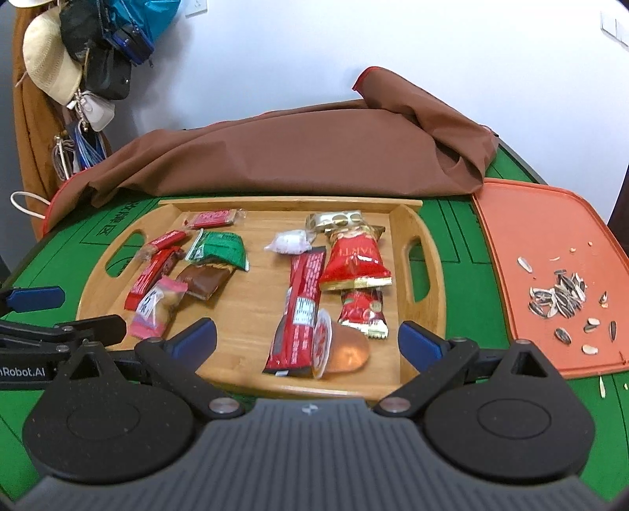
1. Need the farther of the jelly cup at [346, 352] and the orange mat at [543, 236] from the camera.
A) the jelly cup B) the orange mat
B)
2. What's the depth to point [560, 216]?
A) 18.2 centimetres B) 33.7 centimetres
B)
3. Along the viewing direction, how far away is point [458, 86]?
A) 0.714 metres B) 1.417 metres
A)
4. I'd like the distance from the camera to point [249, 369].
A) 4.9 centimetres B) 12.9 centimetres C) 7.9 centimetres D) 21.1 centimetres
D)
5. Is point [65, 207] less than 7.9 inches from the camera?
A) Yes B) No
B)
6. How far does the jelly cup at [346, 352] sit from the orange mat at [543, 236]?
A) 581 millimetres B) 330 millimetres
B)
